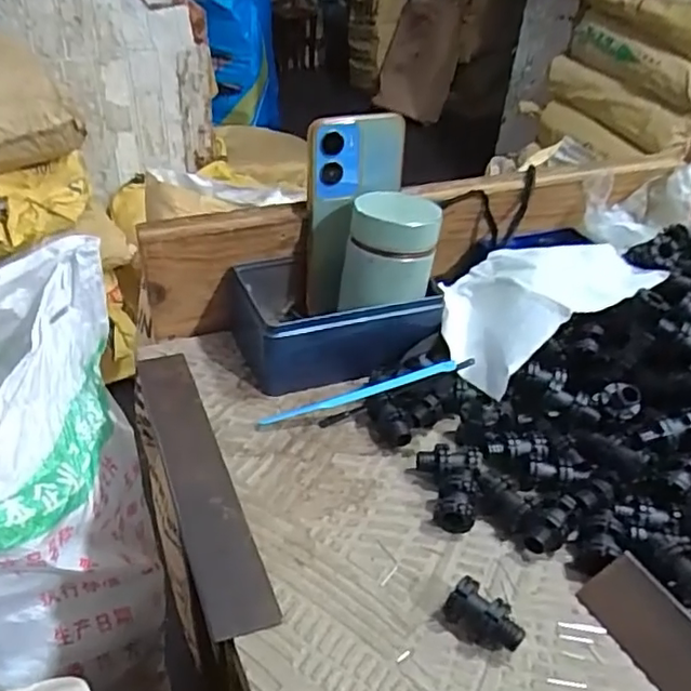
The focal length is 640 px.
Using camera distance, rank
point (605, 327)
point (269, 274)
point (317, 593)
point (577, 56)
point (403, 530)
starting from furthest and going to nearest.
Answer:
point (577, 56) → point (269, 274) → point (605, 327) → point (403, 530) → point (317, 593)

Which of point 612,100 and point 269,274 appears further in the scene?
point 612,100

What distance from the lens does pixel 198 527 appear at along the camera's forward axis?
1.191 feet

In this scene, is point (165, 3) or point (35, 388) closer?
point (35, 388)

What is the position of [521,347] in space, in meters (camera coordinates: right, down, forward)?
(0.118, 0.002, 0.443)

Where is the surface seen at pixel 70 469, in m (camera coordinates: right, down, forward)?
(-0.210, 0.095, 0.466)

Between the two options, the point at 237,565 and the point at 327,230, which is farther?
the point at 327,230

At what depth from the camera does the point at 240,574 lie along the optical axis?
1.118 feet

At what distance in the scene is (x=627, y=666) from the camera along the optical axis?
1.065ft

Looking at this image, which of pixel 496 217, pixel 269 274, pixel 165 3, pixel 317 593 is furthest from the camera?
pixel 165 3

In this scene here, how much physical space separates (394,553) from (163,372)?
228 millimetres

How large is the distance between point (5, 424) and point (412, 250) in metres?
0.332

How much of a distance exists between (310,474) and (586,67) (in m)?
2.316

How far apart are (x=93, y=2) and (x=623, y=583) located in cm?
221.0

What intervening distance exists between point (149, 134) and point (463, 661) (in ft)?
7.149

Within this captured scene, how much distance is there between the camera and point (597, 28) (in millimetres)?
2206

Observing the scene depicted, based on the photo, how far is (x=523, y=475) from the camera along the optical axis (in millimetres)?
408

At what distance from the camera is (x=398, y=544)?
0.370 m

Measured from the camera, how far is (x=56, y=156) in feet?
4.879

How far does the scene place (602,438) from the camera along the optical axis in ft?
1.354

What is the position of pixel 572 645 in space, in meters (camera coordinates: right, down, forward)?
(0.114, 0.153, 0.331)

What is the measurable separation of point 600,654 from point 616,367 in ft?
0.639

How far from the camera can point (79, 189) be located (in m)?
1.614
